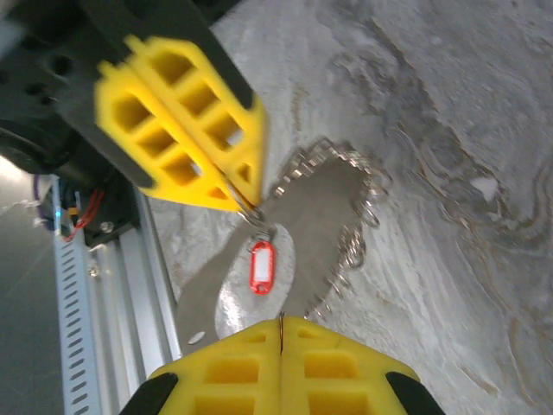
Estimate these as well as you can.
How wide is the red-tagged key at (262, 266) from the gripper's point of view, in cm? 2.3 cm or so.
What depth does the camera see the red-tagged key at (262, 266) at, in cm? About 30.7 cm.
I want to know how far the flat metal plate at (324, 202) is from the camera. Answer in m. It's about 0.319 m away.
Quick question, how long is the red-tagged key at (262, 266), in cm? 4.9 cm, roughly.
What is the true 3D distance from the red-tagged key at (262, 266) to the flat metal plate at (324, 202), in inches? Best guess: 3.3 in.
